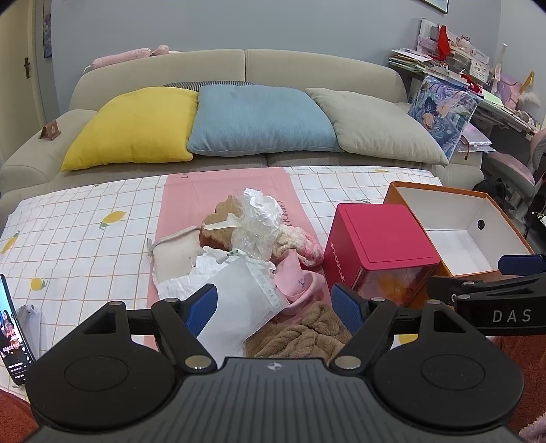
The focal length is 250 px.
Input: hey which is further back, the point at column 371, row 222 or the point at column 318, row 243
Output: The point at column 318, row 243
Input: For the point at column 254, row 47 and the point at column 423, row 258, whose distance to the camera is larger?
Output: The point at column 254, row 47
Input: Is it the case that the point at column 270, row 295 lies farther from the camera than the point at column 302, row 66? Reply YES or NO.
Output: NO
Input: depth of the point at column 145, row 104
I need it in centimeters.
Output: About 66.8 cm
